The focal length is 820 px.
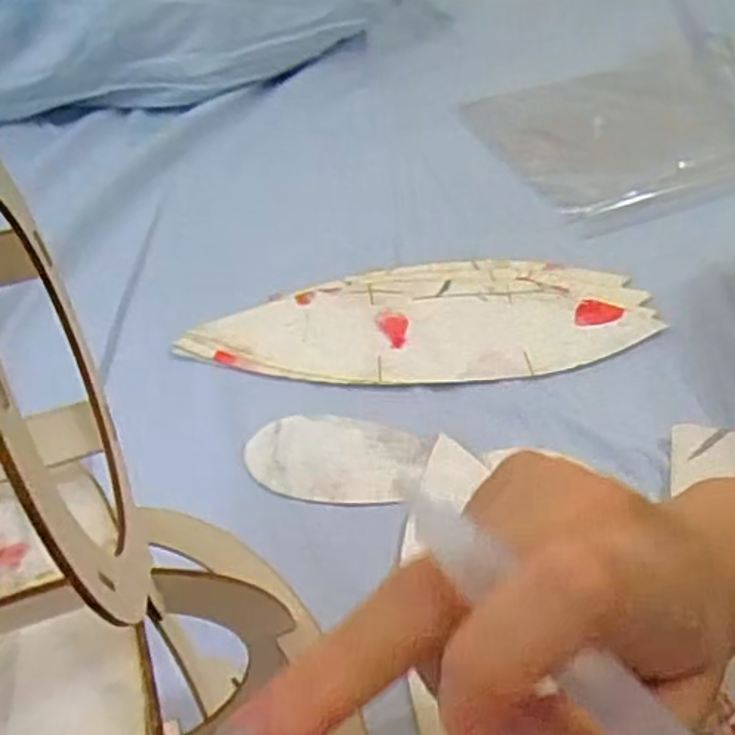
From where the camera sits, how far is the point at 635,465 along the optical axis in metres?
0.427

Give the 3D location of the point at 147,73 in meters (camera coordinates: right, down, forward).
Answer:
(-0.157, -0.212, 0.631)

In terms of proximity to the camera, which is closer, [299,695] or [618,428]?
[299,695]

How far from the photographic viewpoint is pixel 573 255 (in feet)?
1.894

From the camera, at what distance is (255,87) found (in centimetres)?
67.0

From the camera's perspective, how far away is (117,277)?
1.859 feet

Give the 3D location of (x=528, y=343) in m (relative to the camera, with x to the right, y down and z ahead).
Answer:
(0.096, -0.014, 0.481)

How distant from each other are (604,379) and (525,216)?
0.191m

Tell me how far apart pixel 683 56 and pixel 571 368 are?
1.392 feet

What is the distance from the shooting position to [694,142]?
25.40 inches

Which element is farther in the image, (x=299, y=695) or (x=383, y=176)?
(x=383, y=176)

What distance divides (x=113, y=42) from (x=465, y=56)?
0.328 m

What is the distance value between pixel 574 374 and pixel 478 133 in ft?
0.872

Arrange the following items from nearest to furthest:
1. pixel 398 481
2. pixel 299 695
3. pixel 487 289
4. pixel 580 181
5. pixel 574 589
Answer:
pixel 574 589 → pixel 299 695 → pixel 398 481 → pixel 487 289 → pixel 580 181

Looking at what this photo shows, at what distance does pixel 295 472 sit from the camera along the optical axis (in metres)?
0.417

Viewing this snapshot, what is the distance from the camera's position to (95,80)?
0.621m

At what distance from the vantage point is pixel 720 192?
59.0 cm

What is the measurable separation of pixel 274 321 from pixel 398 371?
0.265 ft

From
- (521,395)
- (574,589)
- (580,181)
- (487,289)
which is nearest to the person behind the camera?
(574,589)

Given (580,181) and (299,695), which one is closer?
(299,695)

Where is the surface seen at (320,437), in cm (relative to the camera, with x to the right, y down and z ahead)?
(-2.4, 3.7, 43.4)

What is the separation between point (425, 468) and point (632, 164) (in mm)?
344

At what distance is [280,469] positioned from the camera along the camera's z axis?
41.9cm
